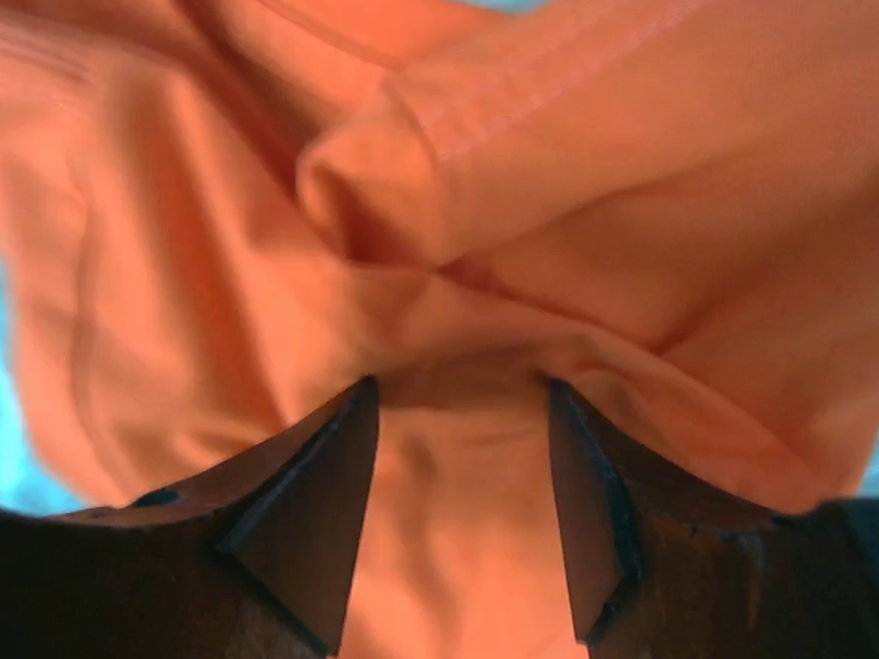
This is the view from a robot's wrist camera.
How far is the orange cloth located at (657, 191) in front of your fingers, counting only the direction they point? 20mm.
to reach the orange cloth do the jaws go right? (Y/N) Y.
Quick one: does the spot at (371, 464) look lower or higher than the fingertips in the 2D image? Lower.
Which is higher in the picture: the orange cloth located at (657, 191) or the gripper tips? The orange cloth located at (657, 191).
